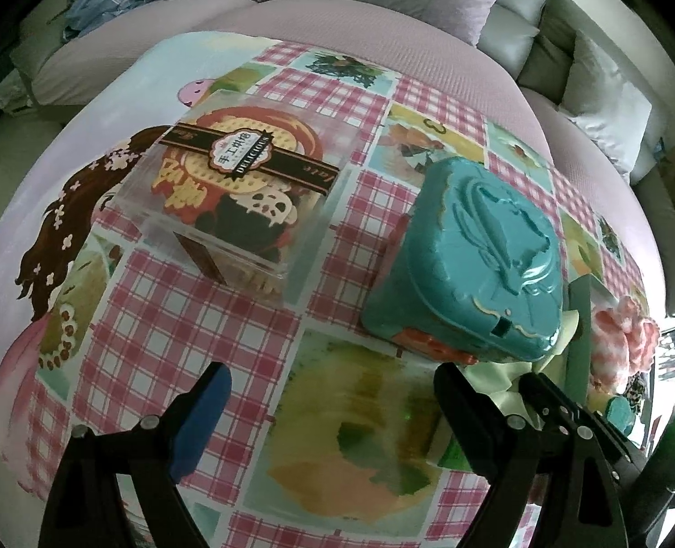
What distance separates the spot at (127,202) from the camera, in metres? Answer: Depth: 0.098 metres.
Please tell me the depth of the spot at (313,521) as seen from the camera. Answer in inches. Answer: 4.3 inches from the camera.
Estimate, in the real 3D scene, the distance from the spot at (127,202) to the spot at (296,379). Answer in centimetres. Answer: Approximately 12.7 centimetres.
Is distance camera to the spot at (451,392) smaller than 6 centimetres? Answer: No
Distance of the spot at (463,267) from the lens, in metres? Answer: Somewhere near 0.085 metres.
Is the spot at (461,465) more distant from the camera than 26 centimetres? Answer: No
